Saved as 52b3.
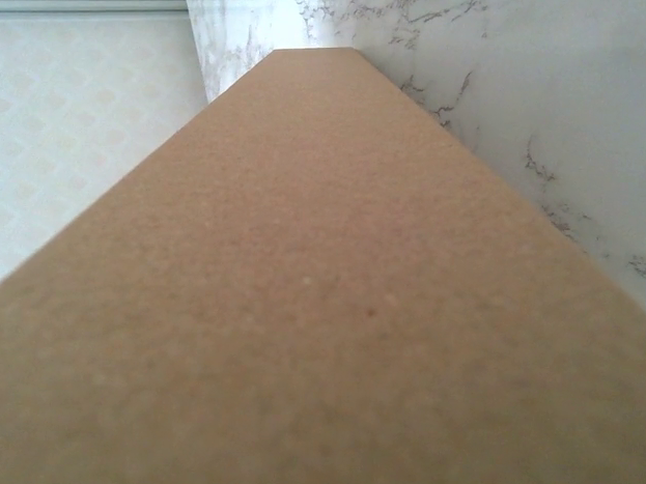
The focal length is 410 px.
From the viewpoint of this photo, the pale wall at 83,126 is 66 centimetres away.
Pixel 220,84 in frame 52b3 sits 57 centimetres from the camera.
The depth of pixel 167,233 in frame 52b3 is 7 centimetres.
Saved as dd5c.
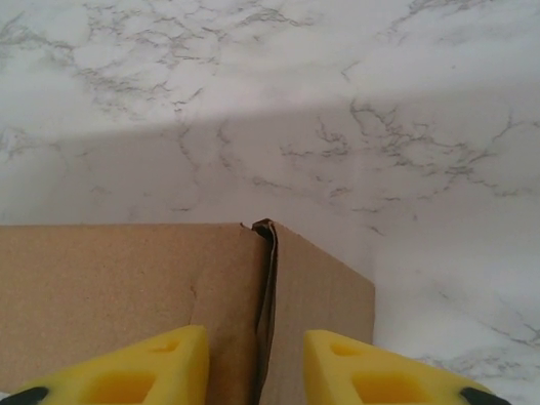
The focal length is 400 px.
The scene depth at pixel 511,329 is 21 centimetres.
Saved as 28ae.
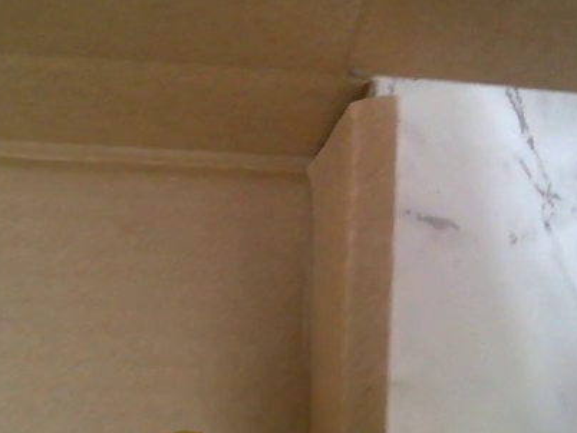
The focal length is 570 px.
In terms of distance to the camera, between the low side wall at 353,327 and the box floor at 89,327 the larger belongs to the box floor.
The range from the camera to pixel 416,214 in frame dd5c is 24 centimetres.
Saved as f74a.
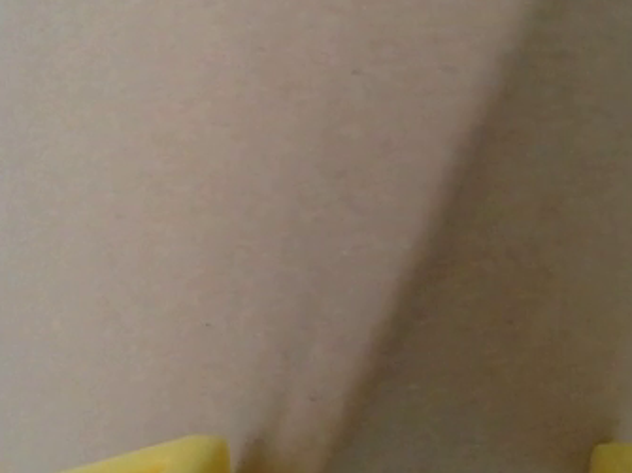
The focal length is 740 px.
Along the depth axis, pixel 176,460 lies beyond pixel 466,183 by 2 centimetres.
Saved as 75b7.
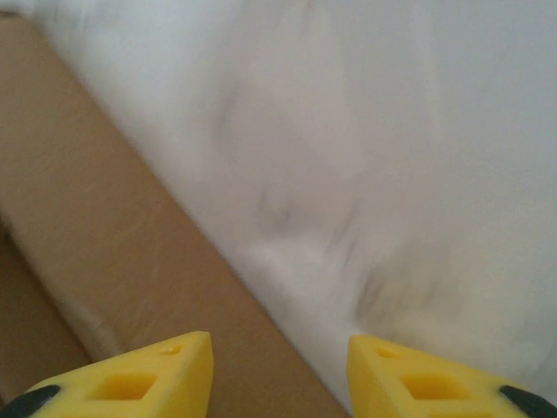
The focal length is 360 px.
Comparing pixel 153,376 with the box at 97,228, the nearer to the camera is pixel 153,376.
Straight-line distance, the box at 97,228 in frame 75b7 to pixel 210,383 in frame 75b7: 6 centimetres.
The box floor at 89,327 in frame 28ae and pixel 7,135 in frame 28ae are 5 centimetres apart.
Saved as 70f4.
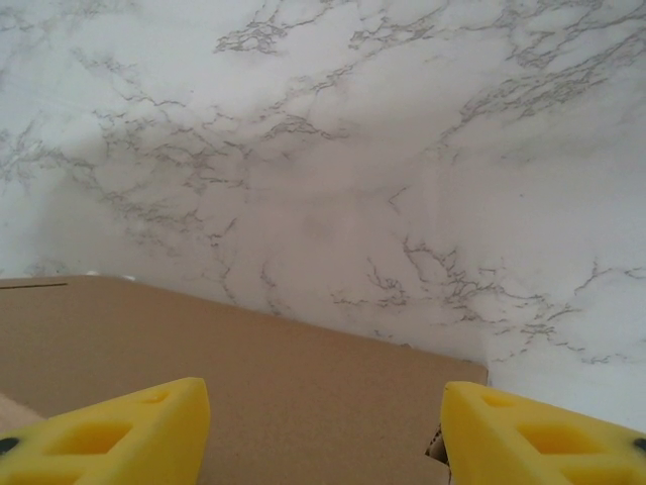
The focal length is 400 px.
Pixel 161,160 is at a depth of 33 centimetres.
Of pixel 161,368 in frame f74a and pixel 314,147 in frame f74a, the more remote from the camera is pixel 161,368 in frame f74a.
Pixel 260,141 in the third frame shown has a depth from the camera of 13 centimetres.
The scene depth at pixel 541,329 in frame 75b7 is 7 centimetres.
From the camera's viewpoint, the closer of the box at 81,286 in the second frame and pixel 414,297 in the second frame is the box at 81,286 in the second frame.
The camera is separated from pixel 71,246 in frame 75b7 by 11 centimetres.
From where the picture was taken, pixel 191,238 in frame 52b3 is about 7 centimetres away.
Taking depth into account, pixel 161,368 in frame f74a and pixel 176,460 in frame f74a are 4 centimetres apart.
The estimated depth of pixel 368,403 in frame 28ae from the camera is 9 centimetres.
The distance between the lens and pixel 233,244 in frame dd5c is 10 centimetres.
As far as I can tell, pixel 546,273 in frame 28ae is 14 centimetres from the camera.
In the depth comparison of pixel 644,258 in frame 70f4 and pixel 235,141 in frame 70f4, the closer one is pixel 644,258 in frame 70f4.
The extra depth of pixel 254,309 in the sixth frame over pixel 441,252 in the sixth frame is 6 centimetres.
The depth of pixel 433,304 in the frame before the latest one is 8 centimetres.
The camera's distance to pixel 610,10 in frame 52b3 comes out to 12 centimetres.
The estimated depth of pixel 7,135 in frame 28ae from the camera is 14 centimetres.
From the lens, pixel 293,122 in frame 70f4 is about 27 centimetres away.
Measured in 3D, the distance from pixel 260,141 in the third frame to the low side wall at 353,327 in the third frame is 5 centimetres.
